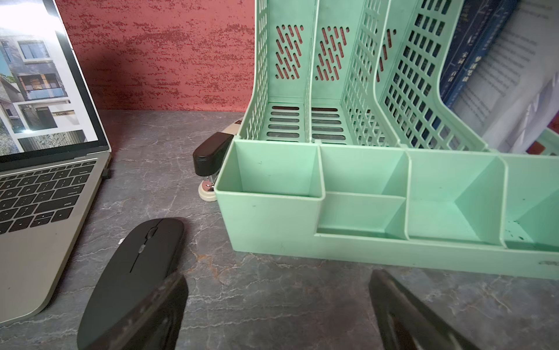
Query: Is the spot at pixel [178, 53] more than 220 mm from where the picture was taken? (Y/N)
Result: Y
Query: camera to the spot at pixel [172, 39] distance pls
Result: 367 mm
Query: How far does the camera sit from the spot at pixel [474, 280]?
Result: 182 mm
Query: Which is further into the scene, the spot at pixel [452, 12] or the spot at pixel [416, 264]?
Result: the spot at pixel [452, 12]
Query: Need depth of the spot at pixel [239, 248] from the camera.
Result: 202 mm
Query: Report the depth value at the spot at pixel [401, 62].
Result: 335 mm
